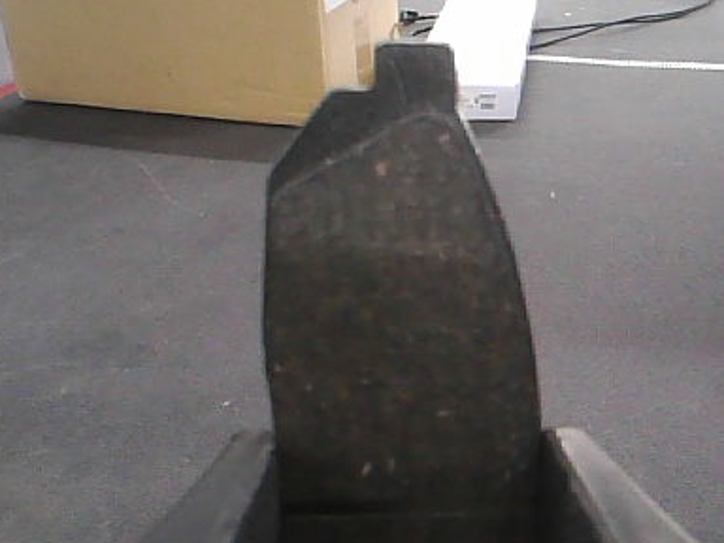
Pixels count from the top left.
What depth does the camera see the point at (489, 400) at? It's roughly 4.6 in from the lens.
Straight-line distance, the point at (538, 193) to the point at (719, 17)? ~31.0 in
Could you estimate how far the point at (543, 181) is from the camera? It's about 36.8 in away.
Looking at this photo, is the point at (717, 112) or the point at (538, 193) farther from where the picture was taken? The point at (717, 112) is further away.
